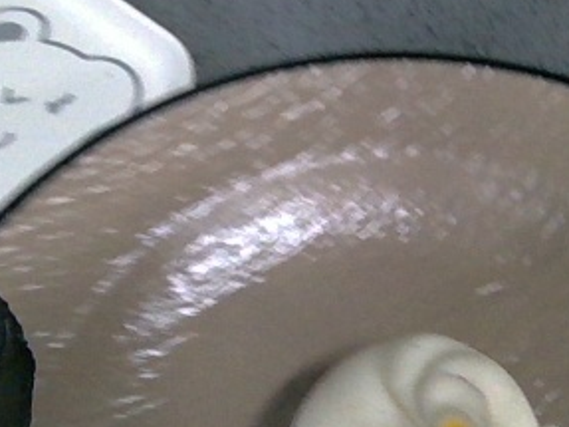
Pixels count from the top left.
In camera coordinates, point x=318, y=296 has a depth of 20 cm.
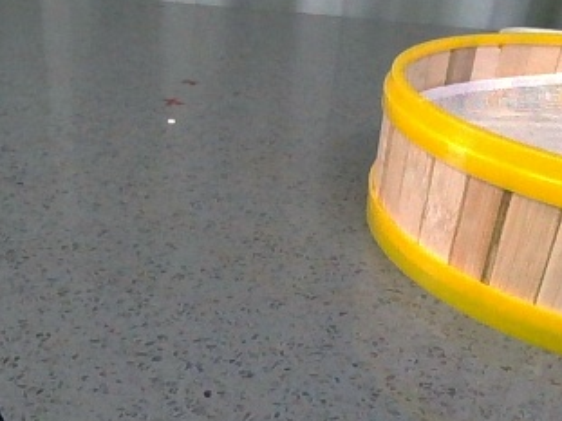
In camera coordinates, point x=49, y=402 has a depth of 21 cm.
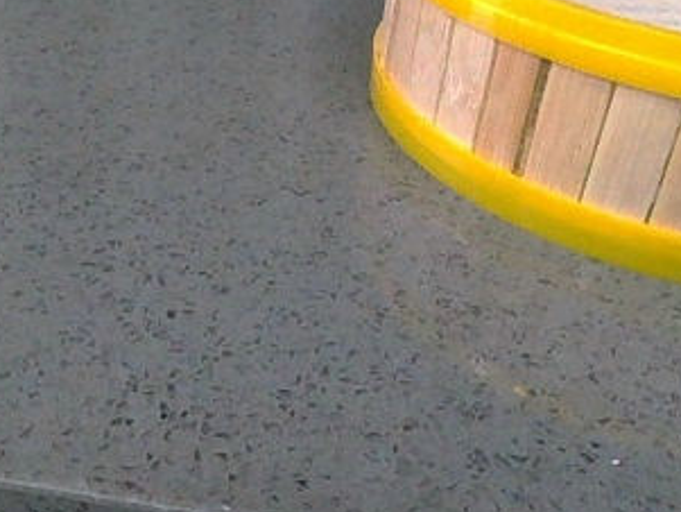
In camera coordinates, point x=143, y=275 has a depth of 23 cm.
